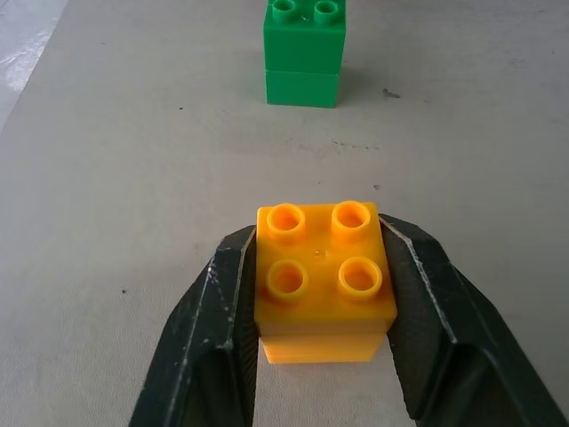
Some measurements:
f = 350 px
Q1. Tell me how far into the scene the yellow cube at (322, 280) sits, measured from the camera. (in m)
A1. 0.084 metres

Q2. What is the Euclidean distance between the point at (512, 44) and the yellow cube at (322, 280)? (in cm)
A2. 17.3 centimetres

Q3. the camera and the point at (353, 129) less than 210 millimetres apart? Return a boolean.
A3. True

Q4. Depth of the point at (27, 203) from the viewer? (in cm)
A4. 13.1 centimetres

